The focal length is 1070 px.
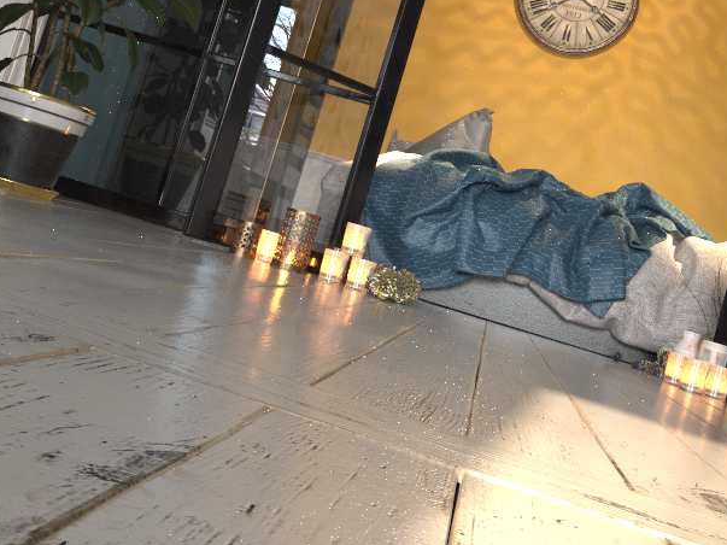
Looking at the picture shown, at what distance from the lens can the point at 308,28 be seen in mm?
3458

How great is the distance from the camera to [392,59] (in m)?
3.68

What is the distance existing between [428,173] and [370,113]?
62cm

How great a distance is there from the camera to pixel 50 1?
3079mm

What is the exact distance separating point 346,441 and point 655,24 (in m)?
5.88

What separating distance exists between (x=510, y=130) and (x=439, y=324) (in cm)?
367

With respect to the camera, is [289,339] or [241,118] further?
[241,118]

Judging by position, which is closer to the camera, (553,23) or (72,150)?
(72,150)

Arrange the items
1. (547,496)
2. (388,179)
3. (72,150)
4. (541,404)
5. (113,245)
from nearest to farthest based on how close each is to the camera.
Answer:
(547,496), (541,404), (113,245), (72,150), (388,179)

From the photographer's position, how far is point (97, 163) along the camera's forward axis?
3.86m

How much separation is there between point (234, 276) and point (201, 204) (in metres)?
1.12

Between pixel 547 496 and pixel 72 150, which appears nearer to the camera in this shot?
pixel 547 496

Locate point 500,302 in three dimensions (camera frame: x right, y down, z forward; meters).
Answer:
(0.53, 0.11, 4.18)

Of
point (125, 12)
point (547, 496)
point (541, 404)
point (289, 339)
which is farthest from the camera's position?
point (125, 12)

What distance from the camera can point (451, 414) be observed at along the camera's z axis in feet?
3.83

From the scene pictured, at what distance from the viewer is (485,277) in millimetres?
4184

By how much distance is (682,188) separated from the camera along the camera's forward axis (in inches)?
244

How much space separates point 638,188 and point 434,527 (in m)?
4.15

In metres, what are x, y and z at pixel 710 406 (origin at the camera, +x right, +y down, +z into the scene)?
(0.91, 0.35, 2.87)

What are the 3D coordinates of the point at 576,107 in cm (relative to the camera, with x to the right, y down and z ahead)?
(127, -97, 627)

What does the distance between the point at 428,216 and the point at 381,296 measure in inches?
36.6

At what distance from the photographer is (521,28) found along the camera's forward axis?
6313 mm

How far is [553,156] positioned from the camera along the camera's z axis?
20.6 ft
